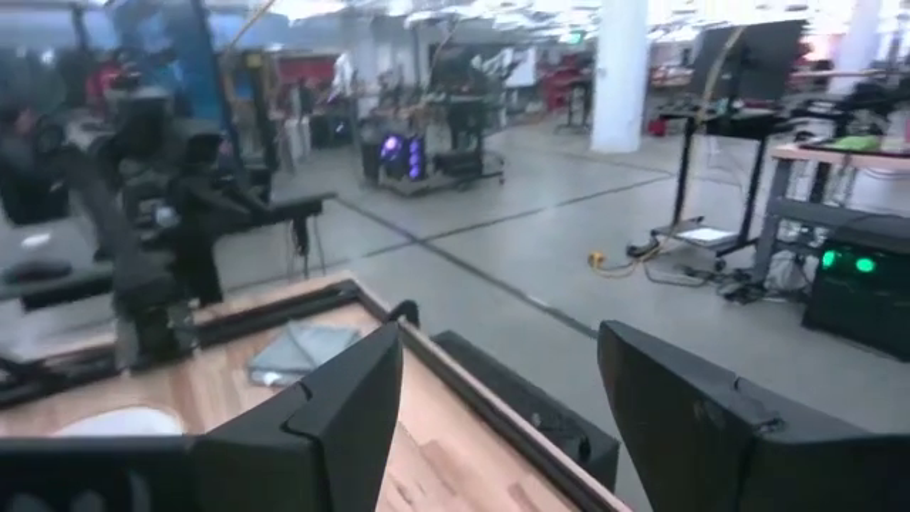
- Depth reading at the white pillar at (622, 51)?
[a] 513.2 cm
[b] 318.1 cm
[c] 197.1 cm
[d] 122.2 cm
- a
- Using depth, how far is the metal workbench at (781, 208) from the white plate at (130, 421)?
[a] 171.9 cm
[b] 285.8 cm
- b
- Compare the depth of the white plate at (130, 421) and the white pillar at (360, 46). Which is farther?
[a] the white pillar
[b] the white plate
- a
